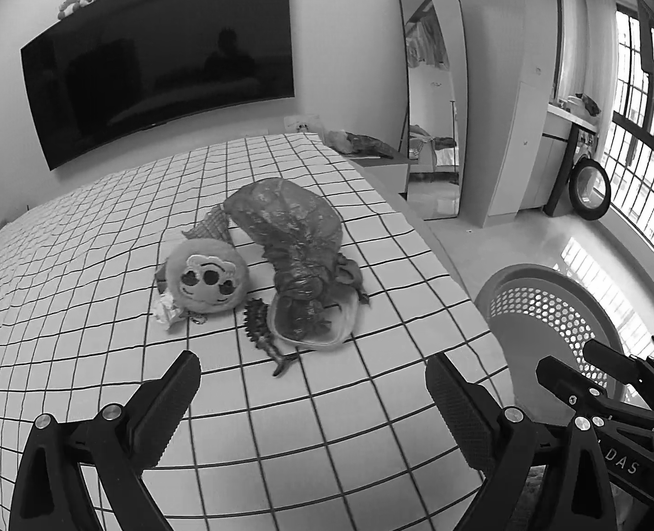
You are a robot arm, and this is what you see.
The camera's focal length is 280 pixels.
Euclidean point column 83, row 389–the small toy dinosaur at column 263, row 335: 193mm
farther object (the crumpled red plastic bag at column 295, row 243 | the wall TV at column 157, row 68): The wall TV
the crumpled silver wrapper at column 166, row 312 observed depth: 217mm
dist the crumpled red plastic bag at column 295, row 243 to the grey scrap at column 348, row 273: 51mm
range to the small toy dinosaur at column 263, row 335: 215mm
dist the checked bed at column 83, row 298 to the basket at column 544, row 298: 651mm
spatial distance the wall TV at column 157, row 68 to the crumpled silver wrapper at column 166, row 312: 1320mm
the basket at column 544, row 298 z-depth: 344mm
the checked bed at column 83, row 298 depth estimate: 254mm
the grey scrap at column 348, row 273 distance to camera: 239mm
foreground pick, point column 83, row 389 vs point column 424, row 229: Point column 83, row 389
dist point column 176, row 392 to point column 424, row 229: 331mm
